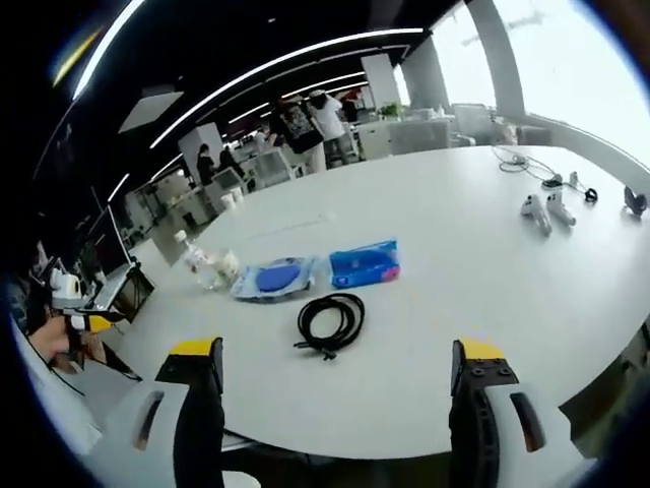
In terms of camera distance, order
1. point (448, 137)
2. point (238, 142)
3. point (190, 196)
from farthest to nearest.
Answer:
point (190, 196)
point (238, 142)
point (448, 137)

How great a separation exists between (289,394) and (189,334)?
0.311 m

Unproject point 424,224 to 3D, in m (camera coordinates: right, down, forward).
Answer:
(0.211, -0.056, 0.476)

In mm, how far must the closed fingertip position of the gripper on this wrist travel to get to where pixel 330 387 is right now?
172

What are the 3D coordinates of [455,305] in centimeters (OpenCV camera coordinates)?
(18.4, 8.8, 28.2)

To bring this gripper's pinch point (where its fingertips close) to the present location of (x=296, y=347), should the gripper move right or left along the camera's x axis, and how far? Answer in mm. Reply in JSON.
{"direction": "left", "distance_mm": 68}

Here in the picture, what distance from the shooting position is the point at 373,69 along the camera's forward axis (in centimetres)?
391.4

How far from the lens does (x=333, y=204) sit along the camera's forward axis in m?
0.714

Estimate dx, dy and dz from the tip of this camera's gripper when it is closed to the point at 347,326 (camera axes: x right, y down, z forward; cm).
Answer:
(0.8, 6.3, 18.0)

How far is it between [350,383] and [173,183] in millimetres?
6015

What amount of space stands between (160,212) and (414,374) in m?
5.989

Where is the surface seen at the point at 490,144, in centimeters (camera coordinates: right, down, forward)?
(149.0, -99.0, 148.5)

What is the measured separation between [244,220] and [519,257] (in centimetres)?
96.7

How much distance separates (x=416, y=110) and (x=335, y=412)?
3.443 meters

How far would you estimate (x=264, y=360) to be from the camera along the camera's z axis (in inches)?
11.79

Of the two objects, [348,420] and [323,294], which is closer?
[348,420]

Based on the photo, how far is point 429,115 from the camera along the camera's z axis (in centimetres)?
243.6

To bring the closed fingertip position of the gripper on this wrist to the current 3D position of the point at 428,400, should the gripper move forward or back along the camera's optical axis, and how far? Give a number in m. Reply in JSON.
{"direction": "forward", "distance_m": 0.061}

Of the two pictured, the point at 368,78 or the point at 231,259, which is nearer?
the point at 231,259

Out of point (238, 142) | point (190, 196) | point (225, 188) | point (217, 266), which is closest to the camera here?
point (217, 266)

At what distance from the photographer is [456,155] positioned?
0.854m

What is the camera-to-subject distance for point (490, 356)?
0.074 m

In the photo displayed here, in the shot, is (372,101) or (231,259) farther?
(372,101)

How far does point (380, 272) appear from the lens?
15.06 inches

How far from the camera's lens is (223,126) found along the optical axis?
458.8cm

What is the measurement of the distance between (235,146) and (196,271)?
366.4 centimetres

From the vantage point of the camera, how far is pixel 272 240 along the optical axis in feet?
2.078
